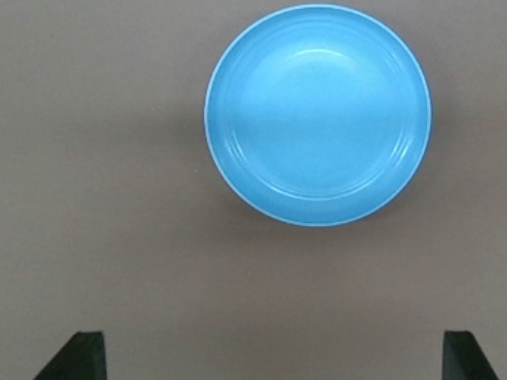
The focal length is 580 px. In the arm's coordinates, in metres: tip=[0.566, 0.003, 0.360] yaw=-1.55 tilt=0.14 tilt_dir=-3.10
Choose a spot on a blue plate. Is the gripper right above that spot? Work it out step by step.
Blue plate: pixel (318, 113)
Where the gripper would land: (299, 104)
Error right in the picture: about 0.018 m
Error up in the picture: about -0.008 m
Picture right, in the arm's axes = (cos(yaw), sin(yaw)) = (cos(-1.55), sin(-1.55)) = (0.021, -1.000)
Picture up, in the arm's axes = (-sin(yaw), cos(yaw)) = (1.000, 0.021)
Move = error right * picture right + error up * picture up = 0.018 * (0.021, -1.000) + (-0.008) * (1.000, 0.021) = (-0.008, -0.018) m
Goal = tip + move = (0.566, 0.003) + (-0.008, -0.018) = (0.558, -0.015) m
Length of the move = sqrt((-0.008)^2 + (-0.018)^2) = 0.01970 m
Lined up (within 0.02 m)? 0.01970 < 0.02, so yes
